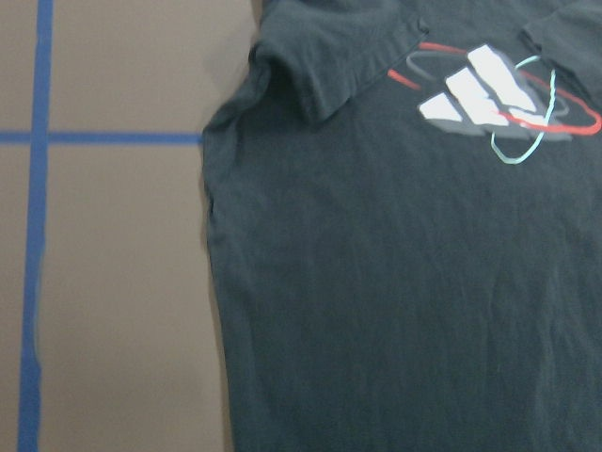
Prompt: How far from the surface at (225, 396) is the surface at (170, 288)?
1) 7.0 cm
2) 2.3 cm
3) 4.1 cm
Response: 1

Prompt: How far from the surface at (559, 355) is the surface at (190, 230)?
1) 27.5 cm
2) 14.6 cm
Response: 1

Prompt: How far from the surface at (227, 179) is the surface at (163, 436)?
1) 25.7 cm
2) 16.1 cm
Response: 2

Prompt: Which is farther away in this picture, the surface at (259, 153) or the surface at (170, 288)?
1) the surface at (170, 288)
2) the surface at (259, 153)
Response: 2

Prompt: how much deeper in the frame is the surface at (190, 230) than the surface at (163, 436)
1) 8.9 cm
2) 16.2 cm
3) 4.9 cm
Response: 3

Prompt: Tell me how far into the scene the surface at (227, 179) sits, measured from the camera.
1) 3.5 cm
2) 7.1 cm
3) 14.6 cm
4) 29.9 cm
Response: 4

Prompt: What's the z-distance of the surface at (225, 396) from the camera?
1) 44.9 cm
2) 13.6 cm
3) 24.7 cm
Response: 3

